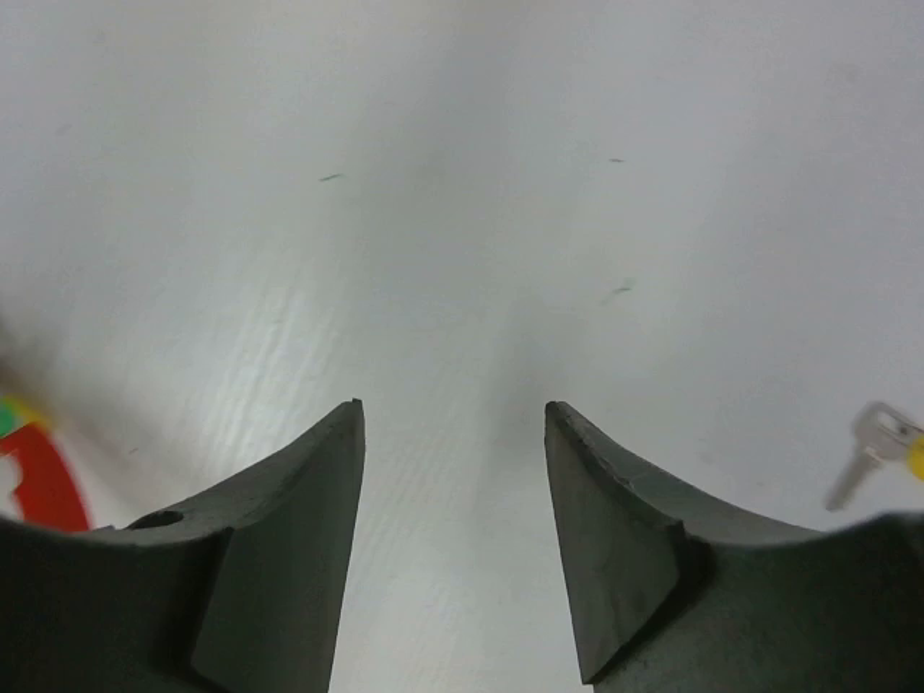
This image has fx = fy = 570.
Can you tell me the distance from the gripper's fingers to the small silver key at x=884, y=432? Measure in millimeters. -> 216 mm
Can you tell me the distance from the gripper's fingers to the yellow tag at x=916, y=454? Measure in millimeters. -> 229 mm
